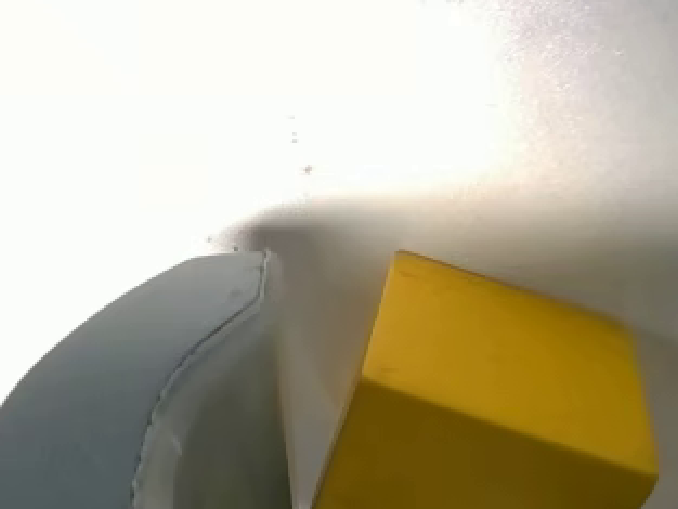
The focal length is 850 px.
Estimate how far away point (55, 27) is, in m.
0.135
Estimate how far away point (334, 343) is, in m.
0.155
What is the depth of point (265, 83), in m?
0.132
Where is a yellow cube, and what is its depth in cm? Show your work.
Pixel: (486, 438)
Edge pixels: (347, 411), (639, 507)
Apparent size = √((639 - 347)² + (507 - 411)²) = 307 px
Real size ≈ 4.0 cm
Depth = focal length · real size / apparent size = 850 · 4.0 / 307 = 11.1 cm
